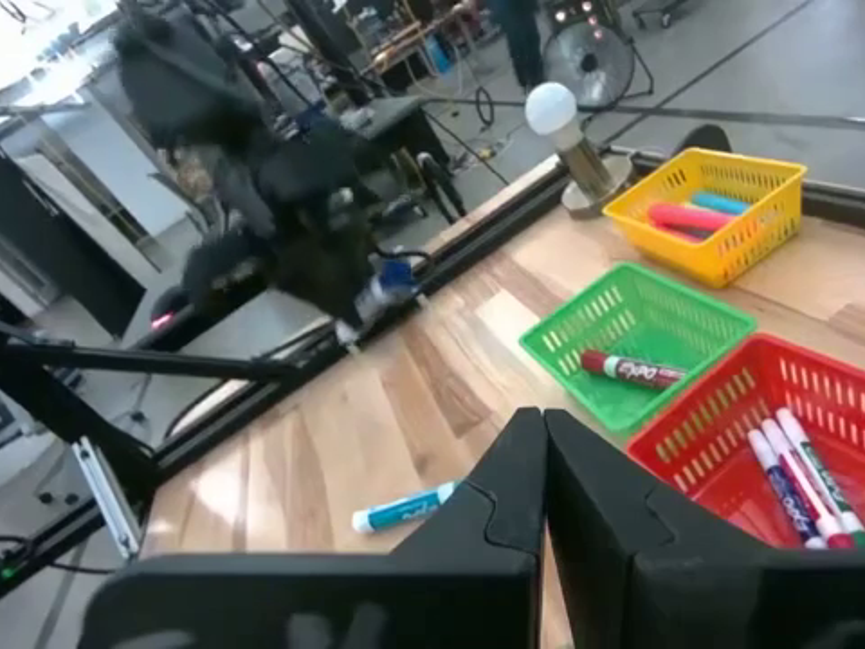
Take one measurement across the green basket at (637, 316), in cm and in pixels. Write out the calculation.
True span ~ 12.3 cm
Edge pixels: (570, 391), (689, 289)
Span in pixels = sqrt((689 - 570)**2 + (391 - 289)**2) = 157 px
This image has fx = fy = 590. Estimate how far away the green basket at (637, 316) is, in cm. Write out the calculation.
Depth = focal length * true span / span in pixels = 590 * 12.3 / 157 = 46.2 cm
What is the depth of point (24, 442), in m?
3.269
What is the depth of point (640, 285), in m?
0.462
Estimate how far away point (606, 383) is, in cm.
45.5
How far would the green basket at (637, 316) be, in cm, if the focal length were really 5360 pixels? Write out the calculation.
Depth = focal length * true span / span in pixels = 5360 * 12.3 / 157 = 419.9 cm
